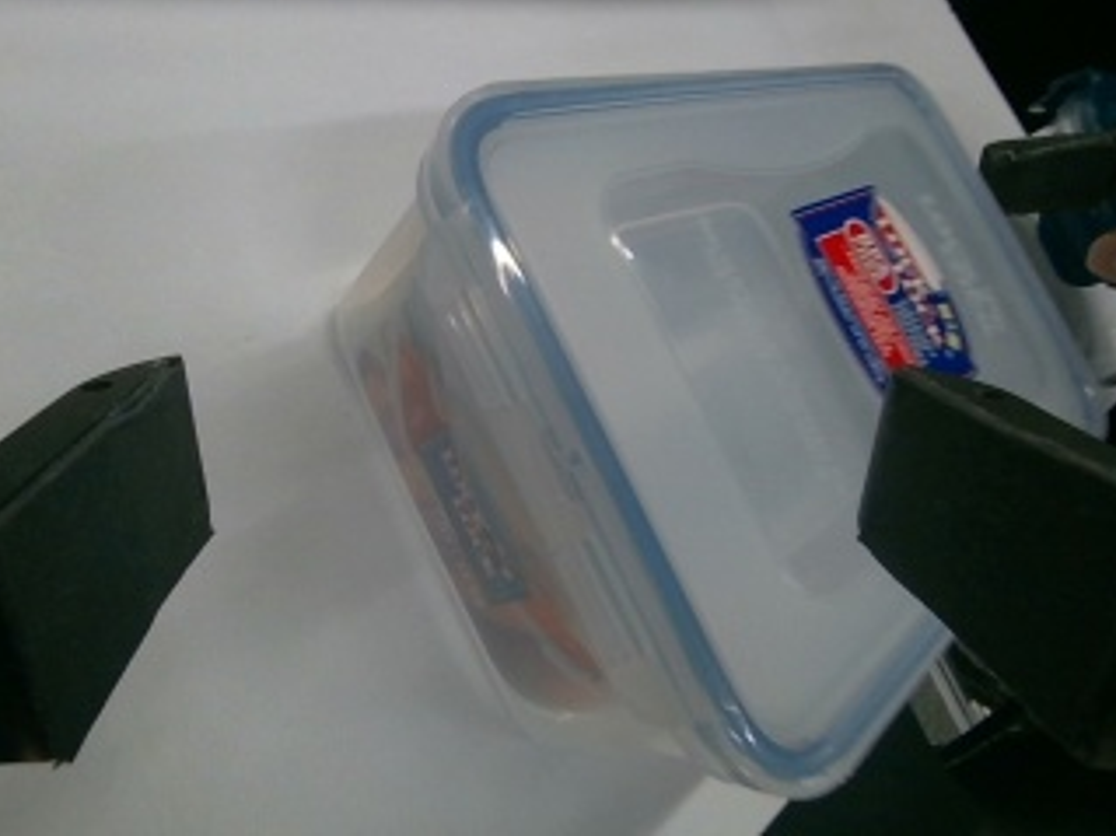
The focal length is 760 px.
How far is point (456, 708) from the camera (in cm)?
16.0
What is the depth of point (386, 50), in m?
0.214
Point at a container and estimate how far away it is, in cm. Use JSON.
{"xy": [687, 250], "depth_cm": 13.7}
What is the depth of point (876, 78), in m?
0.210
